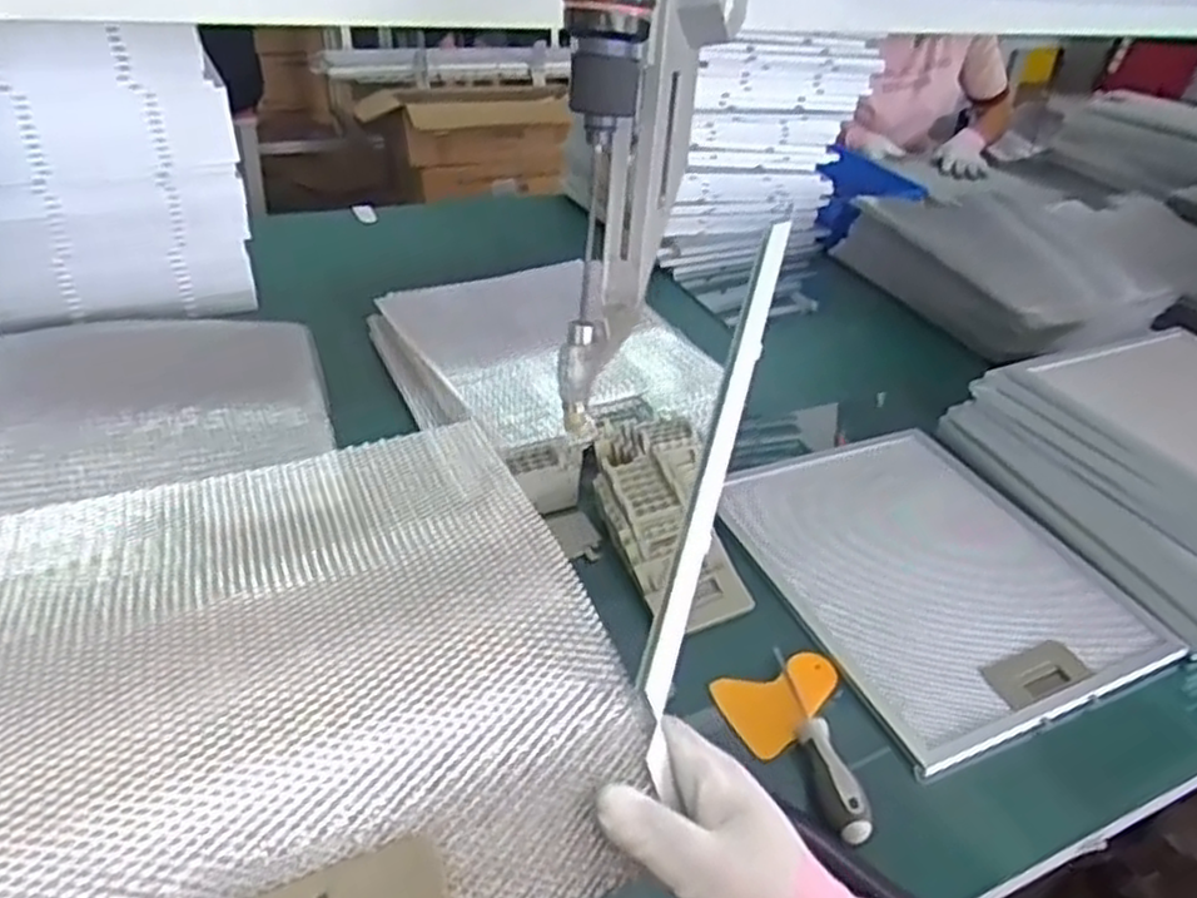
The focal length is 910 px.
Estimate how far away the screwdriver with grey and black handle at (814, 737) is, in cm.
63.3
